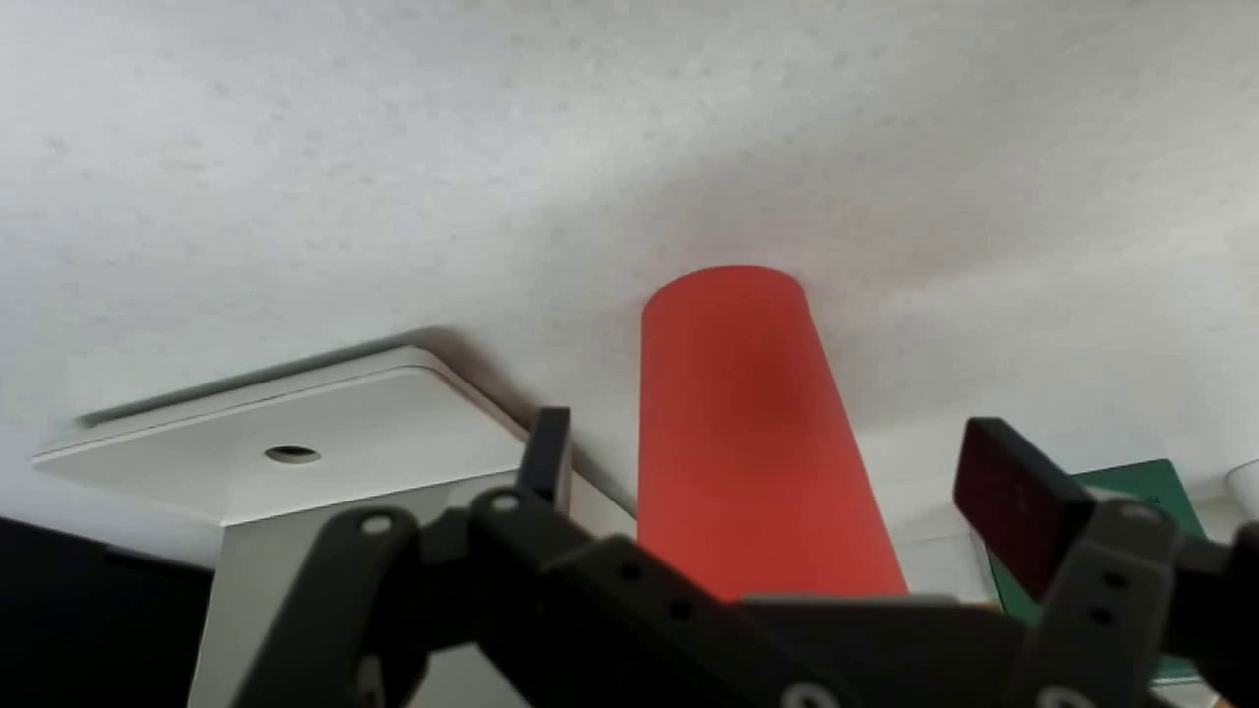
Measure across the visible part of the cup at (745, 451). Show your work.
Real size ≈ 6.5 cm
Opposite edges: (637, 490), (846, 416)
Size in the image = sqrt((846 - 637)^2 + (490 - 416)^2) = 222 px
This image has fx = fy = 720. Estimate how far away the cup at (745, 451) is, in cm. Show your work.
Distance = focal length * real size / size in the image = 720 * 6.5 / 222 = 21.1 cm
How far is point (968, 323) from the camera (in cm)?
28.2
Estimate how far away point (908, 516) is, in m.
0.520
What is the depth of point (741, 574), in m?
0.175
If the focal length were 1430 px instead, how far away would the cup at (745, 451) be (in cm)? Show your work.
Distance = focal length * real size / size in the image = 1430 * 6.5 / 222 = 41.9 cm
